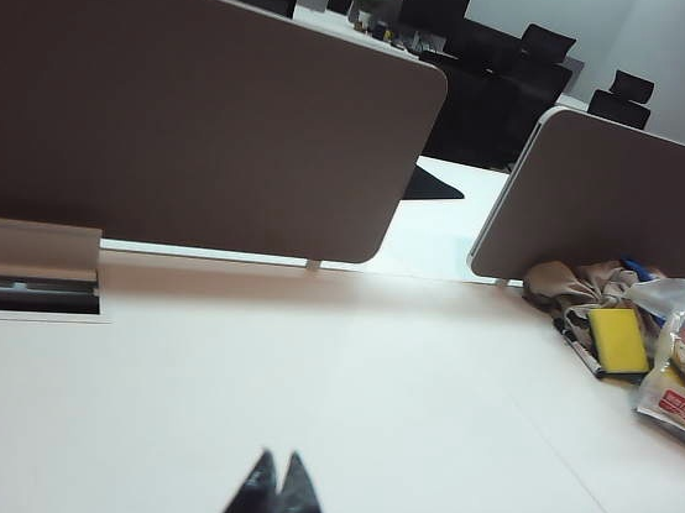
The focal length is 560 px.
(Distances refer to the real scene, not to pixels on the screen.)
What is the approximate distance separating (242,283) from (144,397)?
0.258m

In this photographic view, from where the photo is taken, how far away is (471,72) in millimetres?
2708

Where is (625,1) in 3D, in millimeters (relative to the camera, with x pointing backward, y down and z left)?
(-5261, -2375, -2630)

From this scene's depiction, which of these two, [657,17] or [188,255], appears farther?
[657,17]

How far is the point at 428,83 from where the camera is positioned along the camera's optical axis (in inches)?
29.98

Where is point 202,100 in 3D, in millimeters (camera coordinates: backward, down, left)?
(-664, -185, 167)

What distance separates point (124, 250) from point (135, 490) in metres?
0.376

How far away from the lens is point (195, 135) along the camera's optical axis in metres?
0.686

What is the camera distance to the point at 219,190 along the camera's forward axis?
0.742 m

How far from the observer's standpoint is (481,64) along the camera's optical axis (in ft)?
8.800

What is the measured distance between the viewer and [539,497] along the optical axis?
0.623 meters

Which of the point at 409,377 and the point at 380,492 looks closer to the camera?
the point at 380,492

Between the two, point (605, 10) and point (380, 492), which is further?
point (605, 10)

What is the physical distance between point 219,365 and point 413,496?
0.248 m

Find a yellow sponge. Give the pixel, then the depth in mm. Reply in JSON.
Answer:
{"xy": [616, 338], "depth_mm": 913}

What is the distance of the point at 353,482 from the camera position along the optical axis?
0.553 m

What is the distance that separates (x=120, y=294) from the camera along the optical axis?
67.8cm

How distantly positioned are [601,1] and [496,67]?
3327 mm
